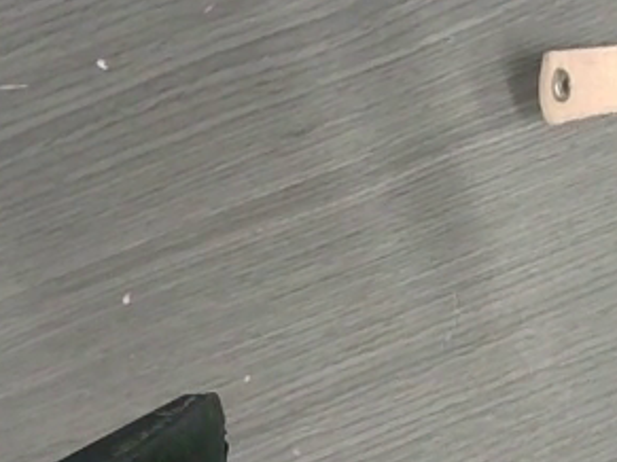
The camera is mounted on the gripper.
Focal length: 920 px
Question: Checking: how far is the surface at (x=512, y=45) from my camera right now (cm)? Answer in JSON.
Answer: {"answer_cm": 29.6}

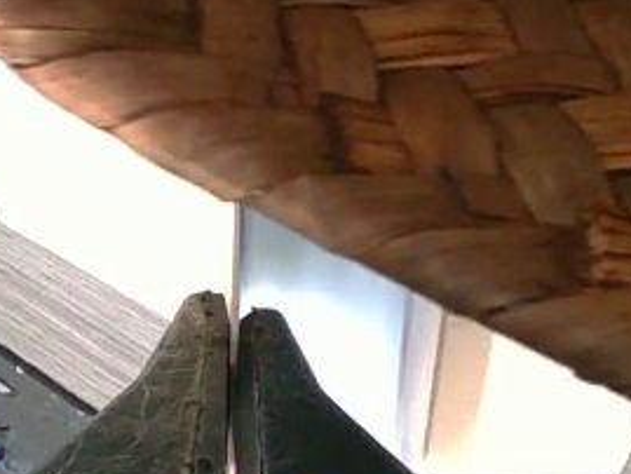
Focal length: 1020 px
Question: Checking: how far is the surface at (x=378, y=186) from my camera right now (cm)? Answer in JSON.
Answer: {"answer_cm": 6.1}

